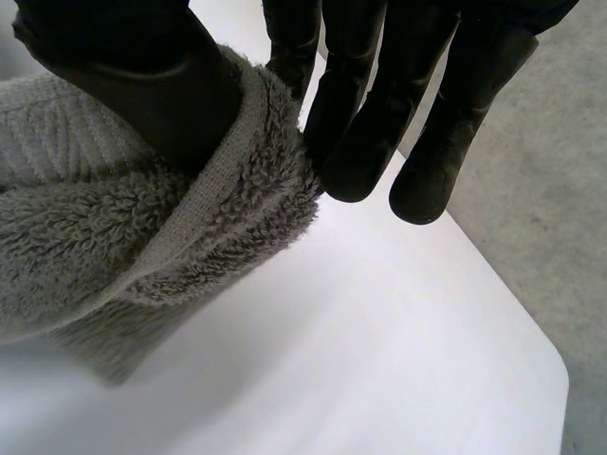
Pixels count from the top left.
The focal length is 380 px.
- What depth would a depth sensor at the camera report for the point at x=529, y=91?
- The camera sees the point at x=529, y=91 at a depth of 0.563 meters.
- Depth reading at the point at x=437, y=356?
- The depth of the point at x=437, y=356 is 0.435 meters.
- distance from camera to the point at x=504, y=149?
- The point at x=504, y=149 lies at roughly 0.607 meters from the camera.
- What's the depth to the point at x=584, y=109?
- The camera's distance to the point at x=584, y=109 comes out to 0.529 meters.
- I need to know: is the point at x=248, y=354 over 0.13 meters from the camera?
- yes
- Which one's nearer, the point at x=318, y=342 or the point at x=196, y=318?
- Out of the point at x=318, y=342 and the point at x=196, y=318, closest to the camera is the point at x=196, y=318.
